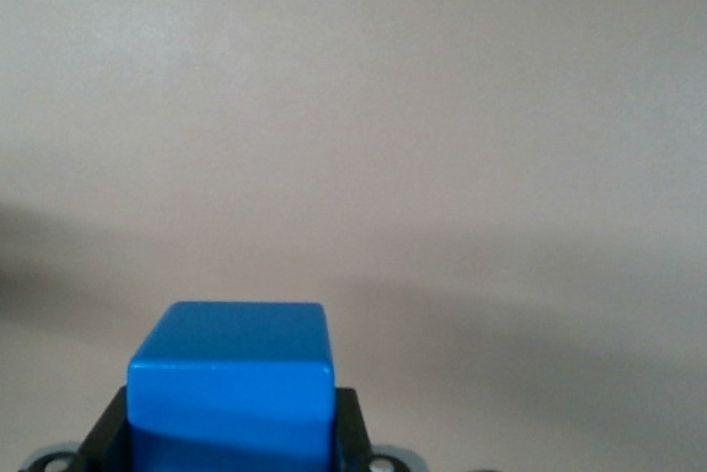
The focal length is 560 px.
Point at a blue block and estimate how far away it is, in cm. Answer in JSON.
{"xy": [231, 385], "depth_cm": 13.4}
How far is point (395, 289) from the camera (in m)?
0.374
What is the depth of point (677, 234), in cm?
33.8
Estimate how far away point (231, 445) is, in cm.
13.5
